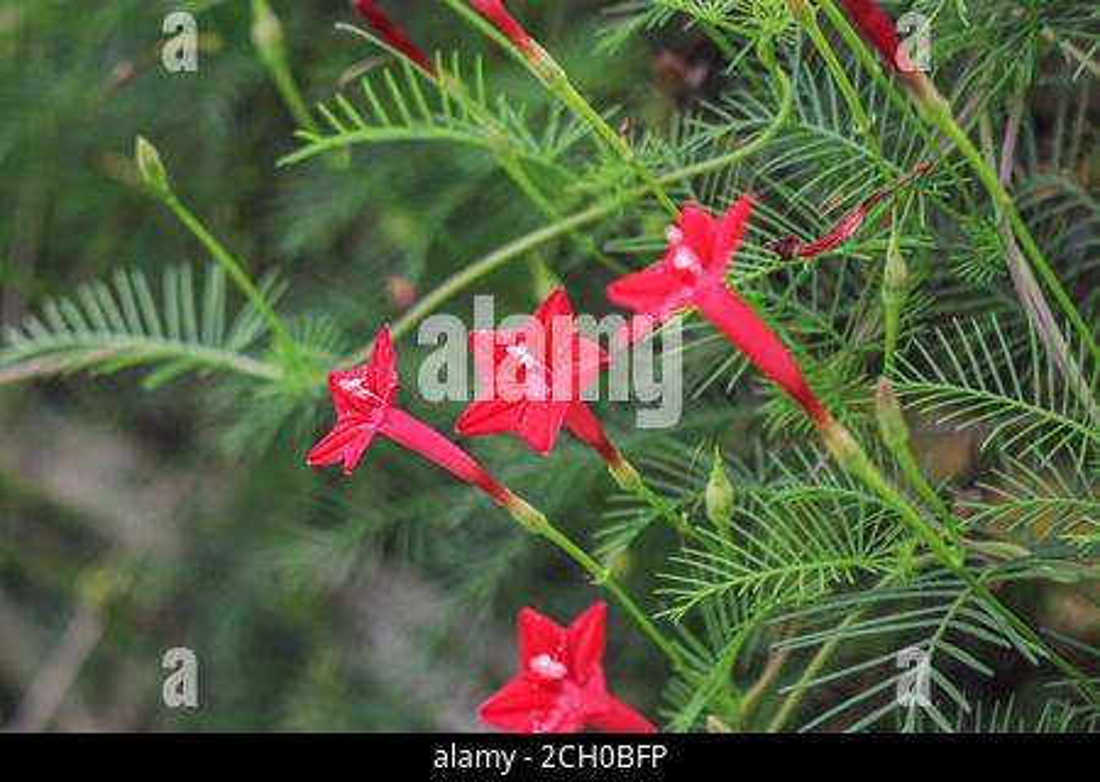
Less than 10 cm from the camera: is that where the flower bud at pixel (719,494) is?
No

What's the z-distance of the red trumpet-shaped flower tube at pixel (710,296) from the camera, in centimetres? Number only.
26.7

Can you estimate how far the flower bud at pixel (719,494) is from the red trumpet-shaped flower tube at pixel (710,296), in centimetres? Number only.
4.2

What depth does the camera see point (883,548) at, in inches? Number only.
11.7

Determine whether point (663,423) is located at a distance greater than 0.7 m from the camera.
No

